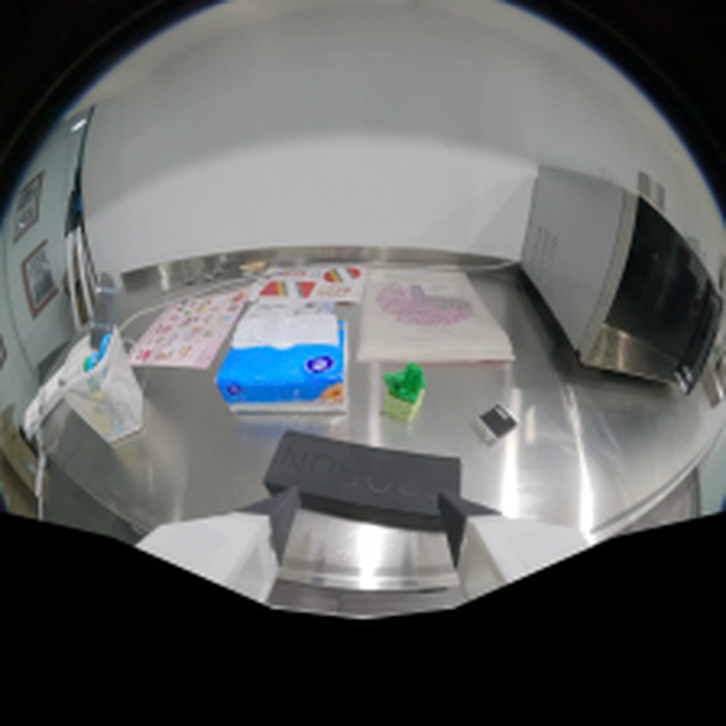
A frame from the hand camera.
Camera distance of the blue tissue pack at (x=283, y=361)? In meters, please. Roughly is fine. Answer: 0.28
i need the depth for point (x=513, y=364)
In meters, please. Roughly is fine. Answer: 0.36
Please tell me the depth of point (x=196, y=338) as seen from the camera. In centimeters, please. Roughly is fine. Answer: 40
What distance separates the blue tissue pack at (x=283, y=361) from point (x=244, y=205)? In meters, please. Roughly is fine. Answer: 0.47
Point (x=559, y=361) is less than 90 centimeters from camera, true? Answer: Yes.
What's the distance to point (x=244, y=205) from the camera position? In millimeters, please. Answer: 525
